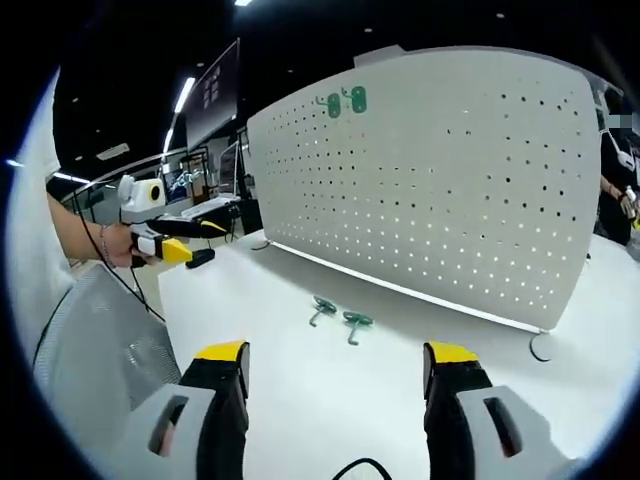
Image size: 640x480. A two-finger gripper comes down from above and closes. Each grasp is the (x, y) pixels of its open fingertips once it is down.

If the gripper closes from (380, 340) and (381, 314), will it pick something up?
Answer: No

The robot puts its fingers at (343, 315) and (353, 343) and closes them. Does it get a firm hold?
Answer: Yes

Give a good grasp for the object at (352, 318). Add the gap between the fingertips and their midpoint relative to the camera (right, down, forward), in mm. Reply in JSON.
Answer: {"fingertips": [[346, 307], [365, 344]], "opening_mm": 80, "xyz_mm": [33, 113, 287]}

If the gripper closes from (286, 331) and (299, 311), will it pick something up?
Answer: No

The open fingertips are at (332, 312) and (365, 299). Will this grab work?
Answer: No

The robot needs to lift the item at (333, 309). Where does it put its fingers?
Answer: [[309, 310], [341, 305]]

